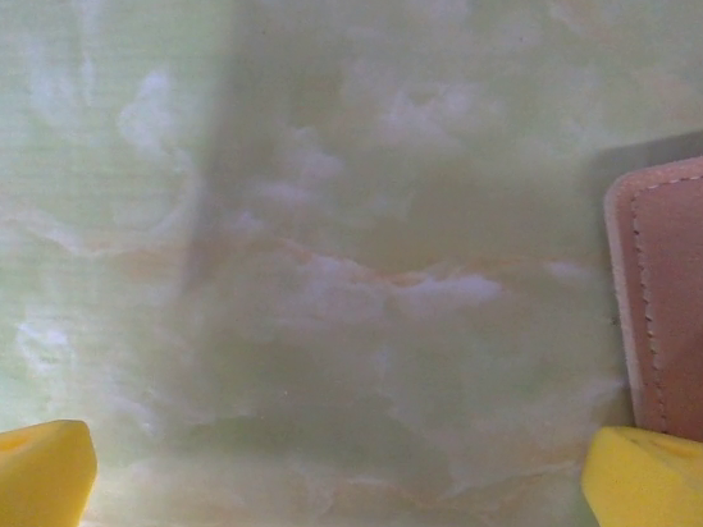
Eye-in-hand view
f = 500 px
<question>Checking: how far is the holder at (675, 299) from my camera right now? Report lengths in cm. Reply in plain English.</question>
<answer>The holder at (675, 299) sits about 8.7 cm away.</answer>
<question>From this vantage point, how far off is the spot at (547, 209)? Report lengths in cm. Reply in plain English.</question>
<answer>Estimated at 8.7 cm.</answer>
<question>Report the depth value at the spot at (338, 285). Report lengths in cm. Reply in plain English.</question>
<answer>The spot at (338, 285) sits about 9.3 cm away.</answer>
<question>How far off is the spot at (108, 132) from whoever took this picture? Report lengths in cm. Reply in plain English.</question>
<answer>Maybe 9.3 cm.</answer>
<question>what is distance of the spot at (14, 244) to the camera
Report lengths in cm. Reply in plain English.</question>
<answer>9.9 cm or so.</answer>
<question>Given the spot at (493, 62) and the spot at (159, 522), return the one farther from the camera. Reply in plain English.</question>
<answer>The spot at (159, 522), it's more distant.</answer>
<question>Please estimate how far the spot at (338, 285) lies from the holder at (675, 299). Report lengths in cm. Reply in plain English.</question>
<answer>That's roughly 5.8 cm.</answer>
